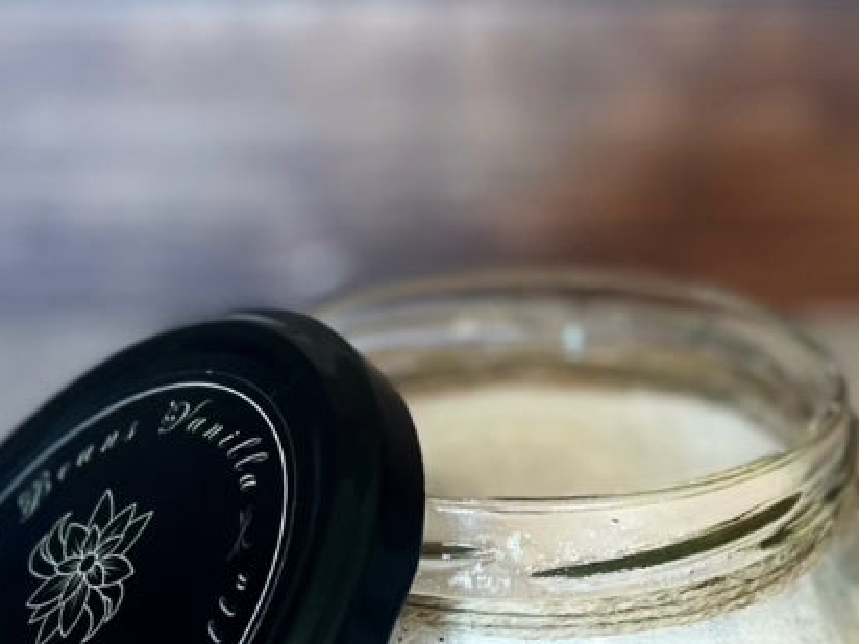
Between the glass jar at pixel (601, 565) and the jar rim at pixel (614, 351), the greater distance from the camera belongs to the jar rim.
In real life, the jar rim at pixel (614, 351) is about 7.7 centimetres long.
